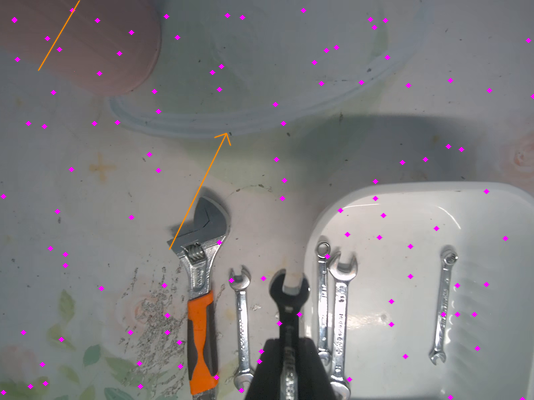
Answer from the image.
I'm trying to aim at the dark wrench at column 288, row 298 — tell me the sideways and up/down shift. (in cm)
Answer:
Right: 0.0 centimeters; up: 1.8 centimeters.
